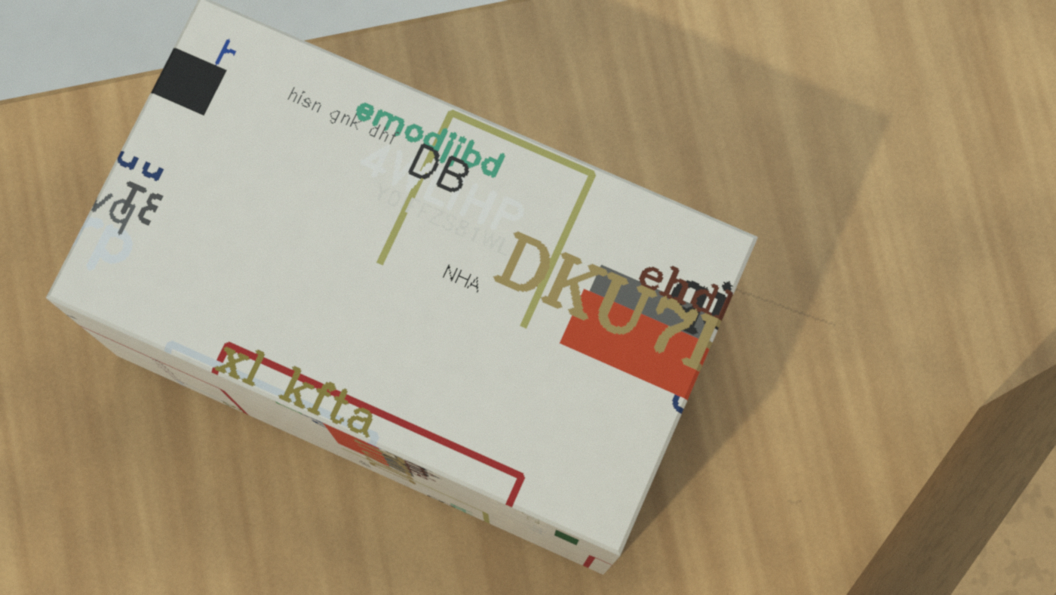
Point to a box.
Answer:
(403, 283)

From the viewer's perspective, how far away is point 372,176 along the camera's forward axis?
37.6 centimetres

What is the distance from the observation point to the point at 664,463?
435 millimetres

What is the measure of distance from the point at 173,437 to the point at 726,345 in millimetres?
134

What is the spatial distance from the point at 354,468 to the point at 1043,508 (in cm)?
17.7

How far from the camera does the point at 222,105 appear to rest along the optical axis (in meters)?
0.379

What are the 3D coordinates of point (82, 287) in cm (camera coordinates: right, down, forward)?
(-9.0, -0.2, 37.1)

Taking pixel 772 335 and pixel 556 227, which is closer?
pixel 556 227

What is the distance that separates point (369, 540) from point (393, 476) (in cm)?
1.9

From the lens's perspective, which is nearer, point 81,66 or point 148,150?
point 148,150

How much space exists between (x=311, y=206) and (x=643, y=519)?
116 mm

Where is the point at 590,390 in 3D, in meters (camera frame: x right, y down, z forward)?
(0.013, 0.019, 0.367)

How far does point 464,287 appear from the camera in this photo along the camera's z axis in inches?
14.63

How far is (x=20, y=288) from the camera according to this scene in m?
0.442

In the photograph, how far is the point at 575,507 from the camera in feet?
1.190

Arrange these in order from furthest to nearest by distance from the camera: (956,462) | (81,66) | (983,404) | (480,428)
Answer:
(81,66)
(983,404)
(956,462)
(480,428)

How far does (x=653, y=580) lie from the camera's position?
0.430 meters

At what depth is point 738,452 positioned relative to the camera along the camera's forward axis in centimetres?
43.6
